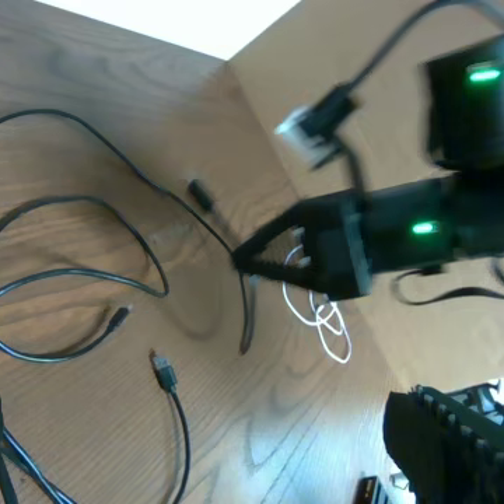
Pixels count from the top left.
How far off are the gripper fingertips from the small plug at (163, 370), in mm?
330 mm.
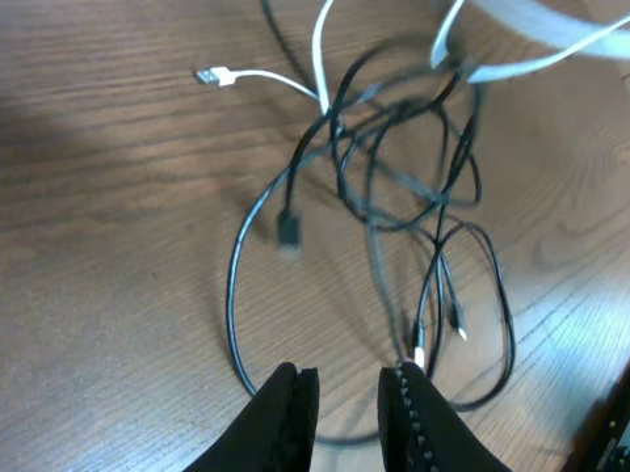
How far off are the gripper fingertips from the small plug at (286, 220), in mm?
233 mm.
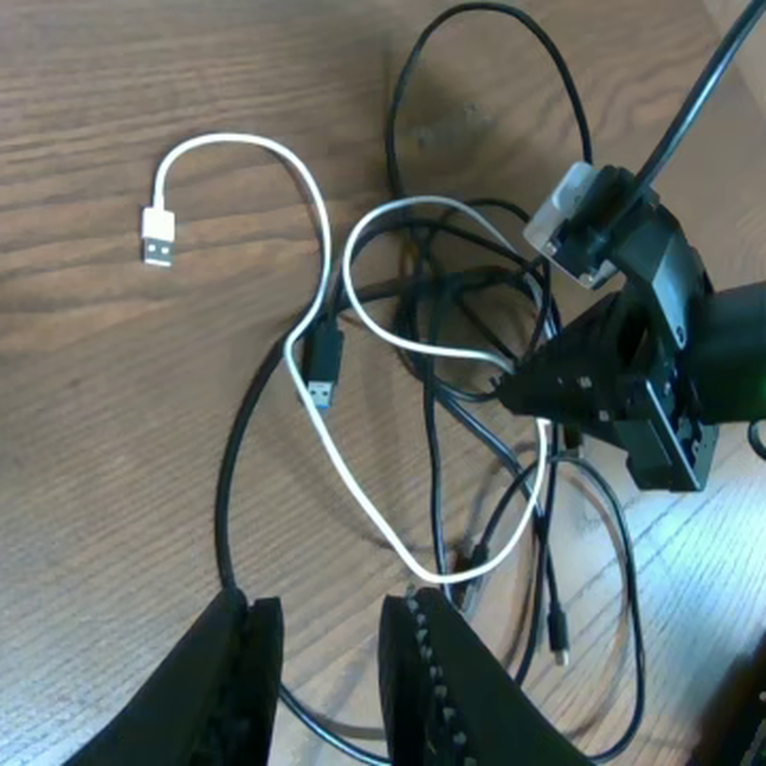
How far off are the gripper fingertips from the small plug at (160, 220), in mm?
260 mm.
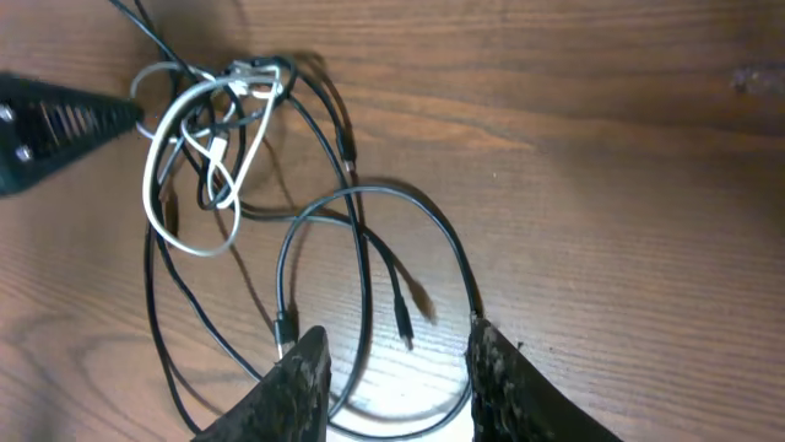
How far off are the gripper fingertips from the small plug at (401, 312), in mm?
171 mm.
